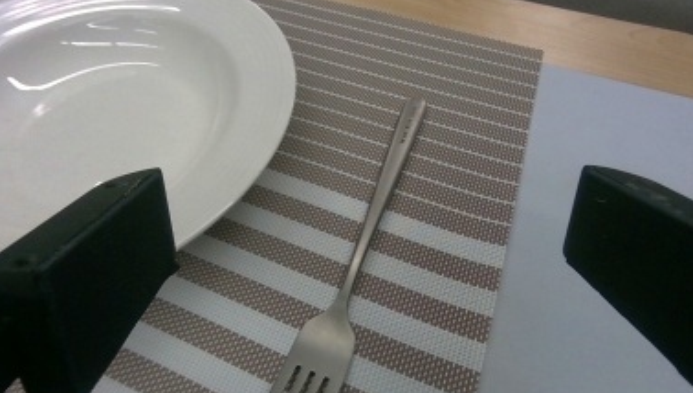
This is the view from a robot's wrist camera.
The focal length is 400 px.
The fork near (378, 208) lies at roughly 192 mm from the camera.
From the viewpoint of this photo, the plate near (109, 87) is 232 mm away.
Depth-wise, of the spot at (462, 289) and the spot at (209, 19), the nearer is the spot at (462, 289).
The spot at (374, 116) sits 231 mm from the camera.
